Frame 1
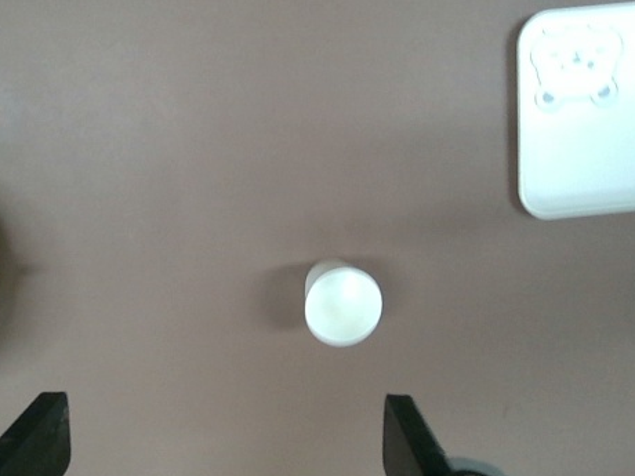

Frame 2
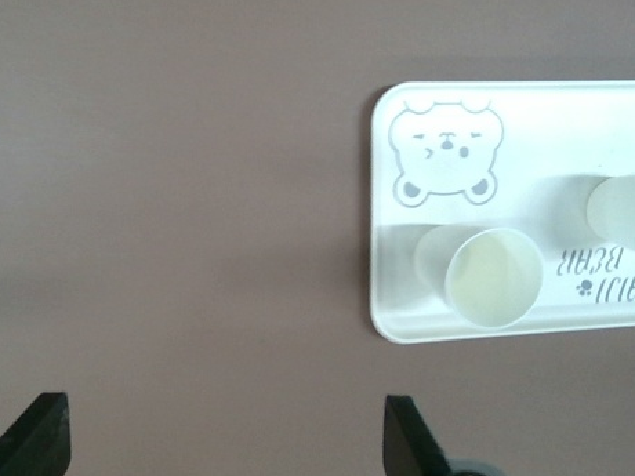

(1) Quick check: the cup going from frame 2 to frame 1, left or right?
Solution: left
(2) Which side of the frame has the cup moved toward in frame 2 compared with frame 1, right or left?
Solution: right
